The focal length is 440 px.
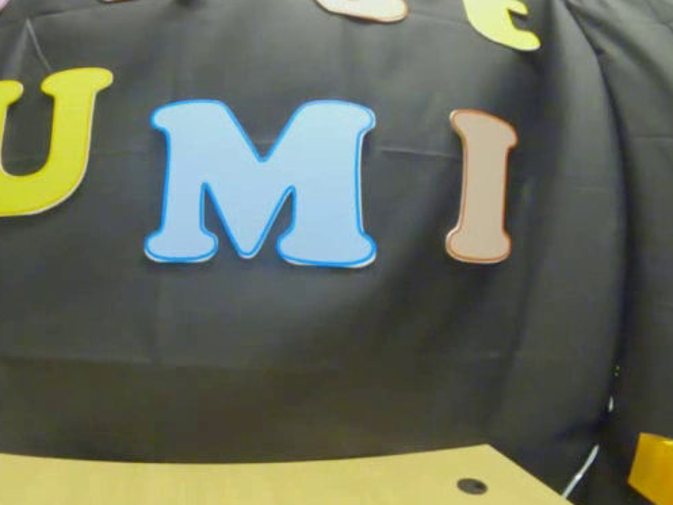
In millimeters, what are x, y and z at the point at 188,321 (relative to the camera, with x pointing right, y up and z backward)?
(-262, -136, -729)

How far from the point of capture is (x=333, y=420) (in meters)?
0.748

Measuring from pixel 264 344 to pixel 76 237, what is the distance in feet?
1.356

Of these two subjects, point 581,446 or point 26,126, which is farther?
point 581,446

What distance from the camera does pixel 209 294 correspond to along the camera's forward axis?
0.744 m

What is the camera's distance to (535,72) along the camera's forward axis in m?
0.900

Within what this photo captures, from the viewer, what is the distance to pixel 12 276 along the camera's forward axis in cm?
63.2

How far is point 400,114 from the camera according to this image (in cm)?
79.9

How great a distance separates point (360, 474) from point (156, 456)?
39.3 cm

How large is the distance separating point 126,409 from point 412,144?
0.781 m

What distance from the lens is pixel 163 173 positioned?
738 mm

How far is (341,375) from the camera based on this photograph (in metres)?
0.757

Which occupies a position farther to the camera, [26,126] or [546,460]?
[546,460]

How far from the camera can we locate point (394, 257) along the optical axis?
30.85 inches

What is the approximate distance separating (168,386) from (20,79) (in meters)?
0.762

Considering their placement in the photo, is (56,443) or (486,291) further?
(486,291)

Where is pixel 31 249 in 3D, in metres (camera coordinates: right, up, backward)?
(-0.541, 0.033, -0.647)

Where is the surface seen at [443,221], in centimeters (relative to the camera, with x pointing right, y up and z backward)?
(20.5, 7.3, -81.7)

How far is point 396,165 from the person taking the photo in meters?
0.795

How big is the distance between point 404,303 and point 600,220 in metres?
0.588

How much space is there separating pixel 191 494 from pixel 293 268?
482 millimetres
